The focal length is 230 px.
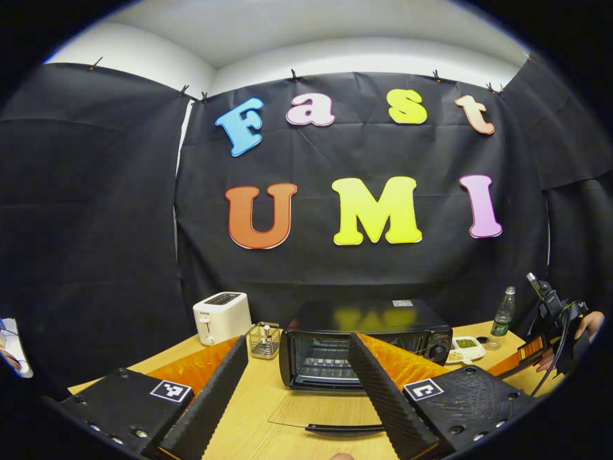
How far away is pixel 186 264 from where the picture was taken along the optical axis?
896 millimetres

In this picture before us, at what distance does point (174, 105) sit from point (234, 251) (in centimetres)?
95.3

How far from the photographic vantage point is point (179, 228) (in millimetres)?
912

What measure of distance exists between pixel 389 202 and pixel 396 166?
17.7 cm

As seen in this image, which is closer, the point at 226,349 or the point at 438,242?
the point at 226,349

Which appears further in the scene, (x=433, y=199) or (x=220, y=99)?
(x=220, y=99)

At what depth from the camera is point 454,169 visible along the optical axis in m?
0.721

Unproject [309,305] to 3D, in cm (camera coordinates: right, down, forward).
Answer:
(0.8, 21.9, 53.6)

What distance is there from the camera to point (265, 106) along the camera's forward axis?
3.060 ft

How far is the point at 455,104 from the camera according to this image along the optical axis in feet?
2.289

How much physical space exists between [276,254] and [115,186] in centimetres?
75.0

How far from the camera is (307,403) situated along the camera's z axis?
327mm

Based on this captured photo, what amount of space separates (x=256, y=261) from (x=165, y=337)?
594 millimetres

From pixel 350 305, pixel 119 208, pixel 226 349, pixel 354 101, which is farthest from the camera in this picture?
pixel 354 101

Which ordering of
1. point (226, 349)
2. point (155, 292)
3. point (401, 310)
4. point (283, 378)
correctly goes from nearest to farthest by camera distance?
point (226, 349)
point (283, 378)
point (401, 310)
point (155, 292)

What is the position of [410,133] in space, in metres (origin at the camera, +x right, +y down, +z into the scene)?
(0.443, -0.469, 0.791)

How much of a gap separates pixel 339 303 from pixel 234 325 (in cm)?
32.6

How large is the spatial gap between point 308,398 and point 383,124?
109.9 cm

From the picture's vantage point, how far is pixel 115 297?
579mm

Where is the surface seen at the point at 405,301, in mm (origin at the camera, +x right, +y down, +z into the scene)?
(259, 208, 510)

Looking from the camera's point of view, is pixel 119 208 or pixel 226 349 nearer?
pixel 226 349

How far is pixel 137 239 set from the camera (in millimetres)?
710

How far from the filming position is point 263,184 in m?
0.898
